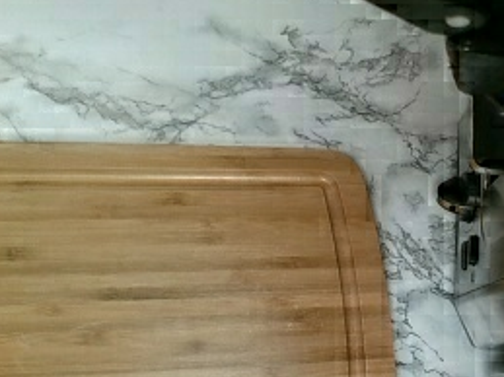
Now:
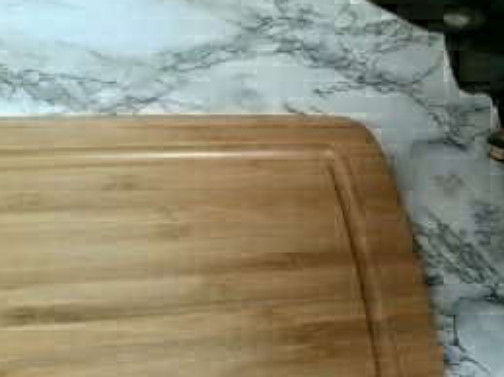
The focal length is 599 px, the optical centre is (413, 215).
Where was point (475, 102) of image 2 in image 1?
[442, 132]
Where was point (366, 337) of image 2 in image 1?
[342, 319]
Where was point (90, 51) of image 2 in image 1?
[144, 78]
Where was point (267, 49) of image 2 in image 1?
[281, 81]
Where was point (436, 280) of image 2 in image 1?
[397, 275]
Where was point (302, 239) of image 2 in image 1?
[301, 247]
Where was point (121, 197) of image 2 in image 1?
[174, 209]
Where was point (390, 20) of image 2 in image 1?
[380, 57]
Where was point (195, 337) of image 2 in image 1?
[226, 313]
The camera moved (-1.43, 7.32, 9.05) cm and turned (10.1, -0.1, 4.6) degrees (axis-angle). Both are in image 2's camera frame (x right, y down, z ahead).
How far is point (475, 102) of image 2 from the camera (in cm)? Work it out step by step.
Same point in image 1: (442, 132)
Lens distortion: small
With the camera's turn undone = (442, 132) rotated by (-10.1, 0.1, -4.6) degrees = (440, 236)
Disparity in y = 236 - 102 = 134 px
Pixels from centre = 236 - 215 = 21 px
Depth = (focal length * move down - pixels from centre * move ahead) / disparity = (599 * 7.32 - 21 * 9.05) / 134 = (4384.68 - 190.05) / 134 = 4194.63 / 134 = 31.3 cm
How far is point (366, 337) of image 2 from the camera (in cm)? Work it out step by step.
Same point in image 1: (342, 319)
Lens distortion: small
With the camera's turn undone = (342, 319) rotated by (-10.1, 0.1, -4.6) degrees = (353, 438)
Disparity in y = 438 - 337 = 101 px
Pixels from centre = 438 - 215 = 223 px
Depth = (focal length * move down - pixels from centre * move ahead) / disparity = (599 * 7.32 - 223 * 9.05) / 101 = (4384.68 - 2018.15) / 101 = 2366.53 / 101 = 23.4 cm
